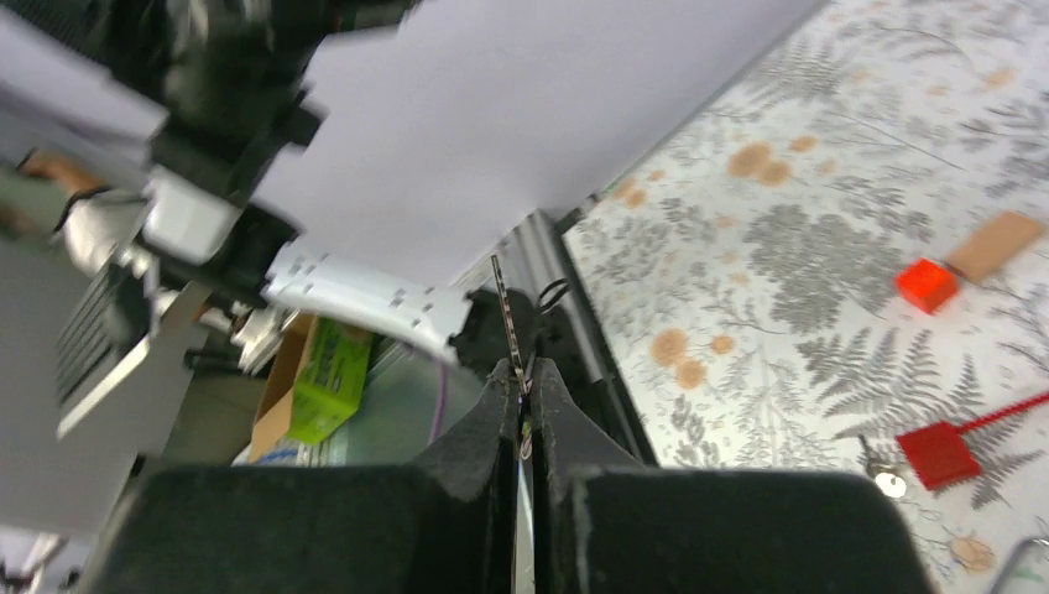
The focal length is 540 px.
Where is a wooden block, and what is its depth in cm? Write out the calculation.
Position in the image: (1007, 234)
Endpoints: (981, 227), (1007, 259)
Span in the image = √((1007 - 981)² + (259 - 227)²) = 41 px
Physical span ≈ 2.7 cm
Distance = focal length × physical span / span in the image = 540 × 2.7 / 41 = 35.6 cm
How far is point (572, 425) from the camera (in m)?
0.095
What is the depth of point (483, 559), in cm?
5.5
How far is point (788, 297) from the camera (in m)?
0.455
